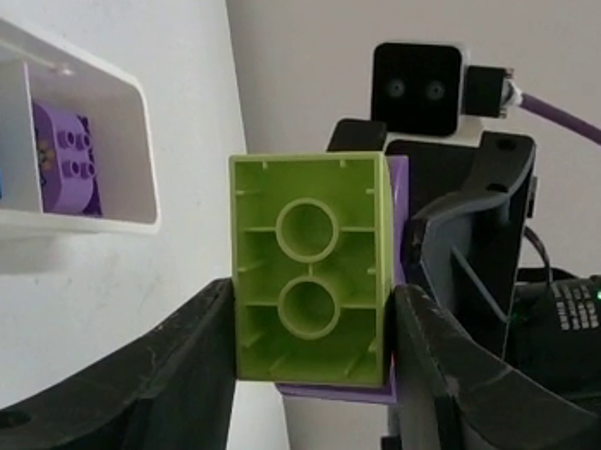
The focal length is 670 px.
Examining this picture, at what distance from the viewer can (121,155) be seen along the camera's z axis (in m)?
0.422

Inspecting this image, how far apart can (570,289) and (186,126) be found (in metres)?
0.441

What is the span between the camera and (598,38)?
77.5 centimetres

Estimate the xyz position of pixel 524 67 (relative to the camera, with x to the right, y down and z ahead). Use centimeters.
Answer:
(27.2, -19.0, 79.3)

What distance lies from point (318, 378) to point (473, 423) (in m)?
0.068

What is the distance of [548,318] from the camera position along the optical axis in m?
0.289

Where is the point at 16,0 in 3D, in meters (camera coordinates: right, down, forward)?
(-0.172, -0.136, 0.420)

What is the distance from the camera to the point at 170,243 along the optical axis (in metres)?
0.575

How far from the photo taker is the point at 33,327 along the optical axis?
384 millimetres

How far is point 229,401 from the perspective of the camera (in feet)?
0.437

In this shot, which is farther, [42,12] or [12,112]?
[42,12]

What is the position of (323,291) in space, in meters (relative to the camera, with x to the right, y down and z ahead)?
(0.005, 0.014, 0.140)

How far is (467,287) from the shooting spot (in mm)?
218

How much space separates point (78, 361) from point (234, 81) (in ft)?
1.600

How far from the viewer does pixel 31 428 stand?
0.071 metres

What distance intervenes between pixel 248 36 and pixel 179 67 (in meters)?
0.248

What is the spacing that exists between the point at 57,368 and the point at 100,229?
0.102 meters

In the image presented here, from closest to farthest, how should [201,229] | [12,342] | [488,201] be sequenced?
1. [488,201]
2. [12,342]
3. [201,229]

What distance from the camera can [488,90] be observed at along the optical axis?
0.292 m

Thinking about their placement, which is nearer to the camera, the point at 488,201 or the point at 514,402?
the point at 514,402

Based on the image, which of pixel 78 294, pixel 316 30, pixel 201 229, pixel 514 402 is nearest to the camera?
pixel 514 402

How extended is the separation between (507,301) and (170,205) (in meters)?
0.404

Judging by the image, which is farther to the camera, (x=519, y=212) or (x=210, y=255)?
(x=210, y=255)
